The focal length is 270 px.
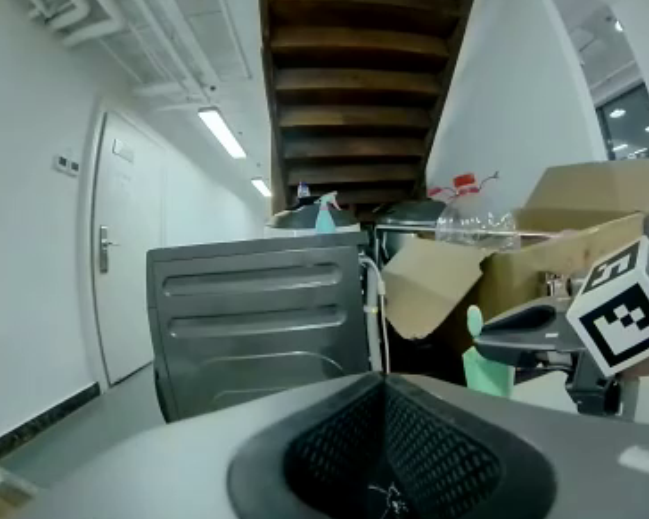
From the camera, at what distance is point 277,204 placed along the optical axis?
232.4cm

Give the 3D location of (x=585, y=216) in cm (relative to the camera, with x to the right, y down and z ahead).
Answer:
(84.6, -13.7, 62.1)

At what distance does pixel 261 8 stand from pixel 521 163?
162.1cm

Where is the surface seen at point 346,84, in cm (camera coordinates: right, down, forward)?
(10.5, -111.7, 153.4)

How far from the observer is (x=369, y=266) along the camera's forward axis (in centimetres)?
65.1

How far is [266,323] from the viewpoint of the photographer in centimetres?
59.4

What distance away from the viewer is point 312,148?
6.409 ft

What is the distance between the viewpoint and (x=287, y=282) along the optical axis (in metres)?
0.59

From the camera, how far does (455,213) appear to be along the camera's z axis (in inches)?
26.20

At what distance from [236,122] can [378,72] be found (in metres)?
1.88

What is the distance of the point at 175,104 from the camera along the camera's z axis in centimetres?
210.3

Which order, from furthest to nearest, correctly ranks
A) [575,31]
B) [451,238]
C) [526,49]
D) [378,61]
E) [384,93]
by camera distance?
[575,31]
[384,93]
[378,61]
[526,49]
[451,238]

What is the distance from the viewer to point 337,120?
1.74 m

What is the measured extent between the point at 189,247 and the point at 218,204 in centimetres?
336.4

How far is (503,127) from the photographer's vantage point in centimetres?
118.9

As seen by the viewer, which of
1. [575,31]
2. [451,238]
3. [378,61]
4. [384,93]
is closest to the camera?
[451,238]

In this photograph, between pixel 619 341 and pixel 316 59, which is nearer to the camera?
pixel 619 341

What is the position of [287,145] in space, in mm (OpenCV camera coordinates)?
(-293, -851, 1951)

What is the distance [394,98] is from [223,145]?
78.78 inches

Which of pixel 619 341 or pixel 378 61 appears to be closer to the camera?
pixel 619 341

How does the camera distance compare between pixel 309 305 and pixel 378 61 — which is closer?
pixel 309 305

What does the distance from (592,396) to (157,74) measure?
2.78 m

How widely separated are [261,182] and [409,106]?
2846mm
